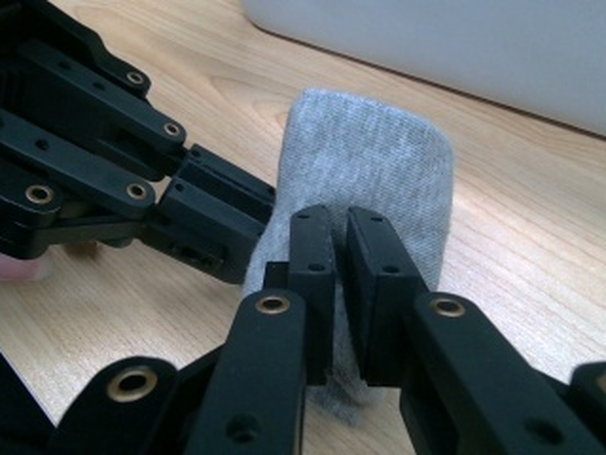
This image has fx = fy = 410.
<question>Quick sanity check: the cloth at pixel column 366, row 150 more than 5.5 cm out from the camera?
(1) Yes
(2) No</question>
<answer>1</answer>
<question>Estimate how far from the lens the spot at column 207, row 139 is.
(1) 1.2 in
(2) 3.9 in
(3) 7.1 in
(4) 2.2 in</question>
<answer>3</answer>
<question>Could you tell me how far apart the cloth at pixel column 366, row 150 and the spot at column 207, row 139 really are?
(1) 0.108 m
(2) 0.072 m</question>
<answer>1</answer>
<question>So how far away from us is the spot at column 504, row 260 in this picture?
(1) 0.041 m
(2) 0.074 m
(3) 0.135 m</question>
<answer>3</answer>
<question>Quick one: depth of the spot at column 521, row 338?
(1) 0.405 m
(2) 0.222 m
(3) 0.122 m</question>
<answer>3</answer>
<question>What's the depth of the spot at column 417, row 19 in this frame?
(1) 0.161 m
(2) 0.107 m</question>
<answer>1</answer>
